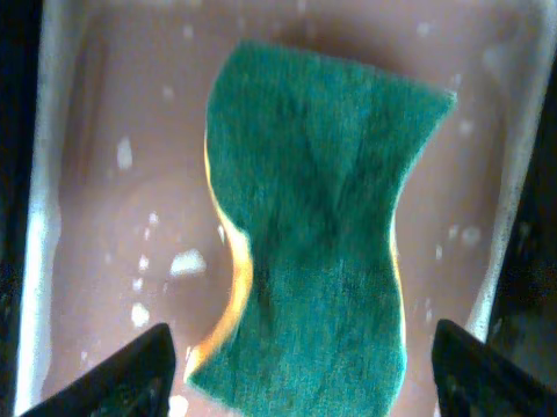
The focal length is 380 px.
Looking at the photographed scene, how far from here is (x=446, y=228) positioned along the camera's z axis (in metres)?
0.137

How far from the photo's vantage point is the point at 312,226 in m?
0.112

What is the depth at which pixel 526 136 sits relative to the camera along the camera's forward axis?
129 mm

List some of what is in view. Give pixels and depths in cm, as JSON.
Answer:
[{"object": "green sponge", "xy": [312, 220], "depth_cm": 11.2}, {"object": "sponge tray", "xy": [86, 174], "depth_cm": 14.1}]

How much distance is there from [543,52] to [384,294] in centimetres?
10.3

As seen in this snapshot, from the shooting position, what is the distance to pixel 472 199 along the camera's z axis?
0.135 meters

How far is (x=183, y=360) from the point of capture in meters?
0.147

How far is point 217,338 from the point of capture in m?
0.124

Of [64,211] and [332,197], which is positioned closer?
[332,197]

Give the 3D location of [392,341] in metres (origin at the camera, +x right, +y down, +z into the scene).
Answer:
(0.035, 0.041, 0.114)

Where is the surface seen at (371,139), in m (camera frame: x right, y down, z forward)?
(0.027, -0.020, 0.108)

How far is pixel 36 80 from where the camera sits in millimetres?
132

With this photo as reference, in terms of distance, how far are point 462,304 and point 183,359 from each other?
0.109 metres

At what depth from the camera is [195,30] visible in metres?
0.134

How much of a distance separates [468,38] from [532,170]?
0.052m

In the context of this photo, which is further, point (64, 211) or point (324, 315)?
point (64, 211)

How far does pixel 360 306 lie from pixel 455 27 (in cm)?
10.2
